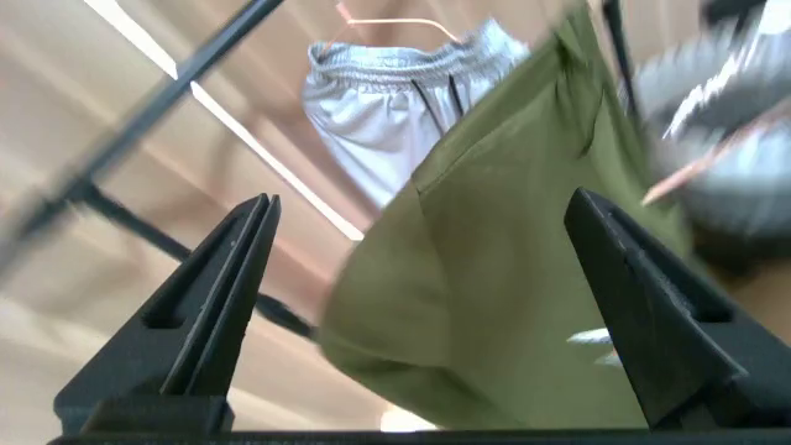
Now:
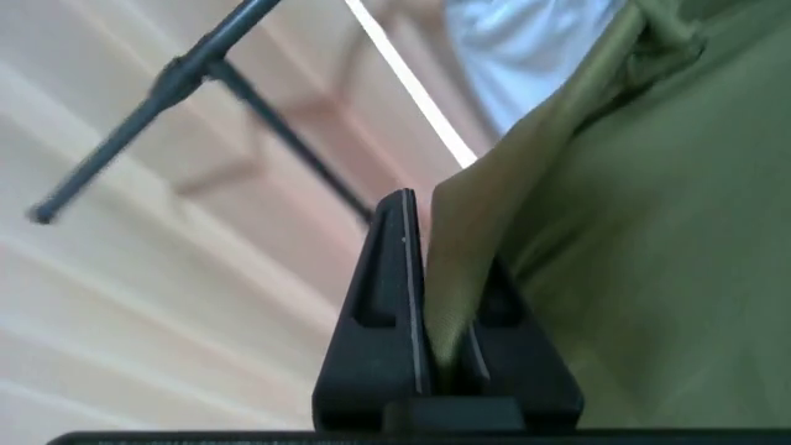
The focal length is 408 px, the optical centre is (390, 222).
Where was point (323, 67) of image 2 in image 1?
[195, 165]
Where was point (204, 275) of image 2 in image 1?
hidden
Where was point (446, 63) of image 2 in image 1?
[312, 150]
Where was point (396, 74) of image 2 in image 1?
[267, 165]
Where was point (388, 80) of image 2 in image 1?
[261, 171]
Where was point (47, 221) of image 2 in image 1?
out of view
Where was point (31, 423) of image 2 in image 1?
out of view
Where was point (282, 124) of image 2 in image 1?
[162, 235]
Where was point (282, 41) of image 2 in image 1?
[149, 147]
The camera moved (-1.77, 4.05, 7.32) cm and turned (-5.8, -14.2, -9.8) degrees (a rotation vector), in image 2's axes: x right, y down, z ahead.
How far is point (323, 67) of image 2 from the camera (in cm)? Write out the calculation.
In image 1: (195, 165)
Lens distortion: small
Corrected for the turn = (195, 165) rotated by (5.8, 14.2, 9.8) degrees = (320, 106)
Shift in y = 106 − 67 = 39 px
Pixels from centre = 106 − 222 = -116 px
Depth = (focal length × move down − pixels from centre × move ahead) ÷ shift = (408 × 4.05 − (-116) × 7.32) ÷ 39 = (1652.4 − (-849.12)) ÷ 39 = 2501.52 ÷ 39 = 64.1 cm
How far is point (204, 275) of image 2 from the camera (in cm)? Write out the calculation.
In image 1: hidden, so can't triangulate
Estimated depth ≈ 82.0 cm
